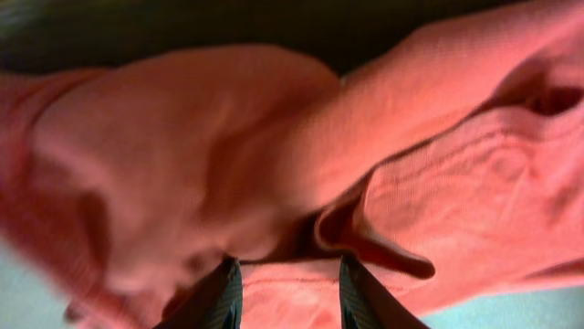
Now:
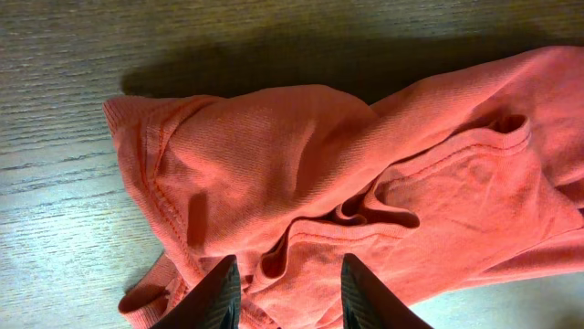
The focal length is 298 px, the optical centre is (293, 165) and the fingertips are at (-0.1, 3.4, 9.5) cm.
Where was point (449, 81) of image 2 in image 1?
[462, 27]
